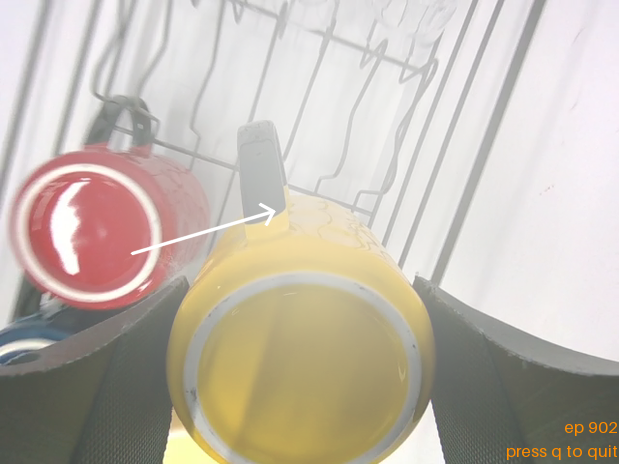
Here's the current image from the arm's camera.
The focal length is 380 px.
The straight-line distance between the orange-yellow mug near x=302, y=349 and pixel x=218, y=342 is 2 centimeters.
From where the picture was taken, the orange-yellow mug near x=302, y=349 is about 11 centimeters away.
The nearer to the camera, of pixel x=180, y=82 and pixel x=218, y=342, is pixel x=218, y=342.
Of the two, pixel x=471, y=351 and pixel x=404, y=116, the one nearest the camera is pixel x=471, y=351.
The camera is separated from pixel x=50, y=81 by 28 centimeters.
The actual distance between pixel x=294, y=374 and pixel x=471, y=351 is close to 5 centimeters.
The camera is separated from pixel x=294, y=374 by 11 centimeters.
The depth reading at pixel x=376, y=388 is 11 centimeters.
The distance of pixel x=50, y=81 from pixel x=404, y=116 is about 27 centimeters.
